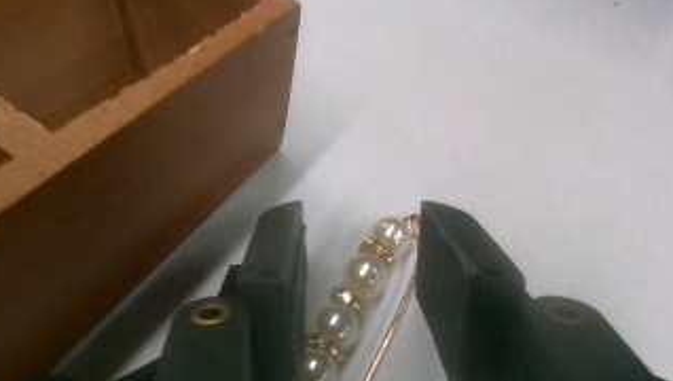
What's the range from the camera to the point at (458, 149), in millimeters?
roughly 165 mm
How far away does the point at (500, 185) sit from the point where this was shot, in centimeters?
roughly 15.8 cm
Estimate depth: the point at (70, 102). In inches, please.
roughly 5.4 in
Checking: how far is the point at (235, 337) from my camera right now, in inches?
roughly 2.4 in
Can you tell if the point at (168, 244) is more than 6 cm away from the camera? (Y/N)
Y
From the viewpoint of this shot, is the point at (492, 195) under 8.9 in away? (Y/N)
Y
